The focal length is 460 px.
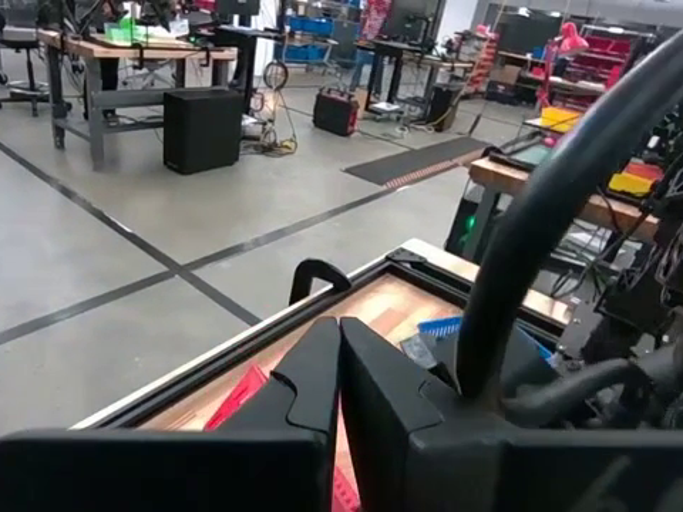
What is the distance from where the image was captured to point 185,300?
7.097 feet

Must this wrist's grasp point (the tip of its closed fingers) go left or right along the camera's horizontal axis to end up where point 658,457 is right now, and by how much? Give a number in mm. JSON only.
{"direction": "right", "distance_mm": 24}

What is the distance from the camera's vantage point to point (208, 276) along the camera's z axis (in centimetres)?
239.4

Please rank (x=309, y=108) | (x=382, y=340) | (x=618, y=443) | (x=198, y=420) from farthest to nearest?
(x=309, y=108) → (x=198, y=420) → (x=382, y=340) → (x=618, y=443)

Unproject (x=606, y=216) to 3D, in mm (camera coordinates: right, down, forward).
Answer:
(871, -129, 1588)

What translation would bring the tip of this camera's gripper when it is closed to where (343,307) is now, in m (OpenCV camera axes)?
(0.001, 0.064, 0.642)

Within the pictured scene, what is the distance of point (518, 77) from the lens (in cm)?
554.0

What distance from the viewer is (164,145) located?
11.858ft

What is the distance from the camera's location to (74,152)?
356.1 centimetres

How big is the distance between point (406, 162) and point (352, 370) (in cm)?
484.3

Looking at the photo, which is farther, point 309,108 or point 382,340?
point 309,108

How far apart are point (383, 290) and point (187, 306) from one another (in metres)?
1.534

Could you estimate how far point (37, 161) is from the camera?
3276 mm

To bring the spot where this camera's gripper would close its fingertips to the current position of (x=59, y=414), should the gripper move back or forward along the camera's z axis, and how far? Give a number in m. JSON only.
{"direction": "forward", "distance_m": 1.340}

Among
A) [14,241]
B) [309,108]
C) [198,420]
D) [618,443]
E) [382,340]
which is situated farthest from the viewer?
[309,108]

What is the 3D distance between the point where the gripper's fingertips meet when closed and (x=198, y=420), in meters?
0.446

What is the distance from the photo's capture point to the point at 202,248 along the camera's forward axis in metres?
2.651

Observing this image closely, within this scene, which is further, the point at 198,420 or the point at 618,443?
the point at 198,420

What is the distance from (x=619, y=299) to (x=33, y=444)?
0.765 m

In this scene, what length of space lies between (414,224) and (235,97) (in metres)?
1.794

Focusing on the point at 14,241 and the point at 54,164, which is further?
the point at 54,164

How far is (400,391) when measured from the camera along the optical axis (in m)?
0.070

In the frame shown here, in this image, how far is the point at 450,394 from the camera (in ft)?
0.229

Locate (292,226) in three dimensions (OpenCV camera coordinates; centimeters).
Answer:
(-33.7, -19.8, 312.0)

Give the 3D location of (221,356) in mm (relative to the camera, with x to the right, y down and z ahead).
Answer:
(-153, 128, 575)

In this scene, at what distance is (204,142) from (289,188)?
782 millimetres

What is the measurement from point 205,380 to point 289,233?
248.4 cm
